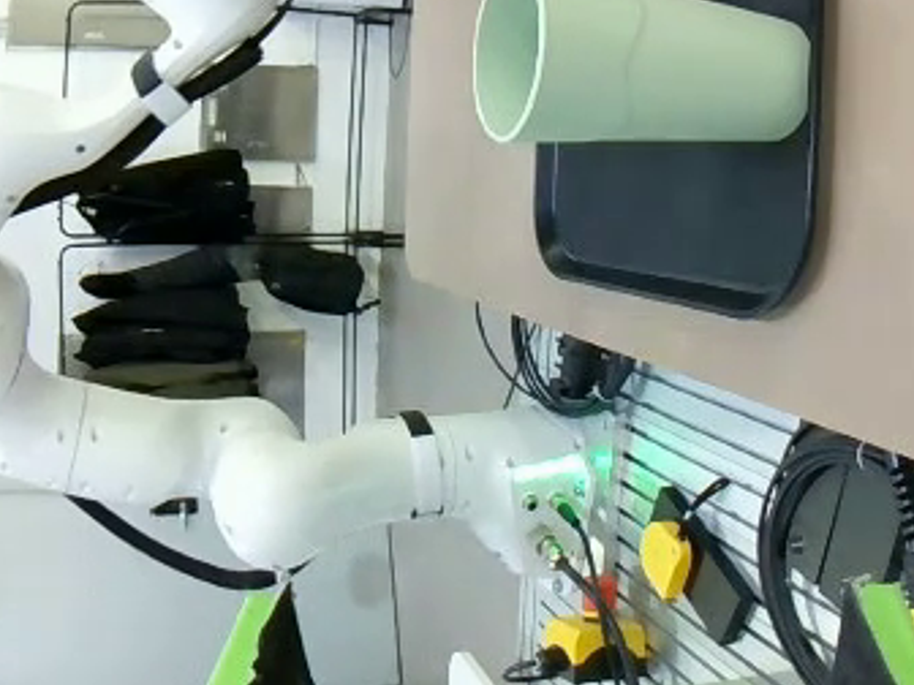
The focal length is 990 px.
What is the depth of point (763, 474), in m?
0.771
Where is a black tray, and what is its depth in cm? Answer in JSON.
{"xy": [700, 224], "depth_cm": 58.9}
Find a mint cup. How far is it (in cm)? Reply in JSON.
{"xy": [586, 58], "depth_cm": 41.9}
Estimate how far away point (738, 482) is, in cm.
80.1
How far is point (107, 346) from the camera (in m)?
3.727
